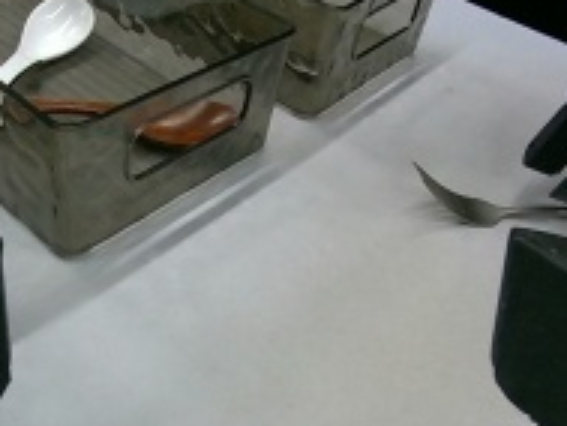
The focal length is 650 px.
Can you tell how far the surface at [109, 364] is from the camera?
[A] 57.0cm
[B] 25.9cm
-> [B] 25.9cm
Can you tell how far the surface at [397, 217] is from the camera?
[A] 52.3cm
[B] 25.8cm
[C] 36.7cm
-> [C] 36.7cm
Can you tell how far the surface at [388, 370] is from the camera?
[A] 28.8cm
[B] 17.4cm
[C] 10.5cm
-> [A] 28.8cm
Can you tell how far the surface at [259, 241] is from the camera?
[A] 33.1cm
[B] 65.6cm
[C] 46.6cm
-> [A] 33.1cm
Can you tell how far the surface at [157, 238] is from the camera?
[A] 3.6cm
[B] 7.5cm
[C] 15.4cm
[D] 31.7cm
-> [D] 31.7cm
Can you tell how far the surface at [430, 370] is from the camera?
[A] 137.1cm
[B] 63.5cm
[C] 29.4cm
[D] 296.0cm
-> [C] 29.4cm
